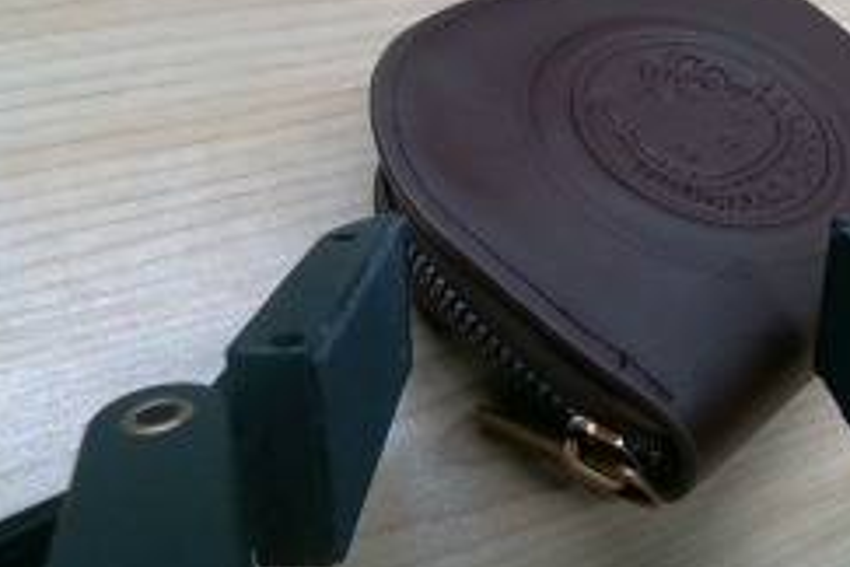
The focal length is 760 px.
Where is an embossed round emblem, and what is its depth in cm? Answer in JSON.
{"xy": [704, 127], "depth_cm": 13.2}
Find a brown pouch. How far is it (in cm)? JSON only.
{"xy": [638, 120], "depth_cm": 13.0}
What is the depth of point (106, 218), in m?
0.133
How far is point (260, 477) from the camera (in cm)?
6.9
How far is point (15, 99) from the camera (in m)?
0.143
